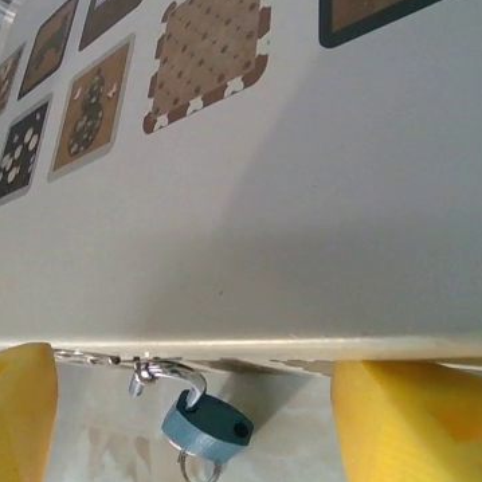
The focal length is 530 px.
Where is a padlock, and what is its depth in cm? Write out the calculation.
Location: (210, 431)
Edge pixels: (194, 455), (222, 400)
Size in pixels = sqrt((222 - 194)^2 + (455 - 400)^2) = 62 px
True size ≈ 1.8 cm
Depth = focal length * true size / size in pixels = 530 * 1.8 / 62 = 15.4 cm
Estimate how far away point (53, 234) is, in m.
0.144
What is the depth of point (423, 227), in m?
0.065
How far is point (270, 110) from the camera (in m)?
0.094
